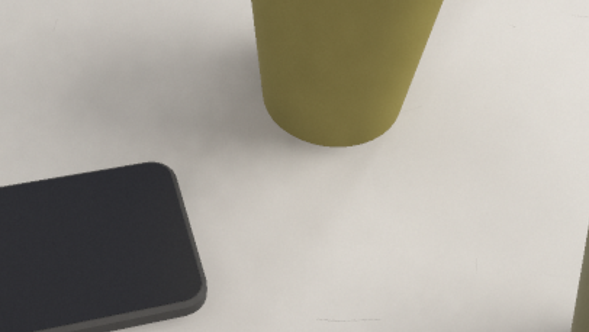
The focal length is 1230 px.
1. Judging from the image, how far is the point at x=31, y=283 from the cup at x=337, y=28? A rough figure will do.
0.14 m
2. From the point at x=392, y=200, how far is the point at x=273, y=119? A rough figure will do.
0.06 m
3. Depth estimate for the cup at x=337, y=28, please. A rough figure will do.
0.44 m
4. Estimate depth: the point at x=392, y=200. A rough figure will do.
0.48 m
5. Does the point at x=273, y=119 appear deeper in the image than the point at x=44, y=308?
yep
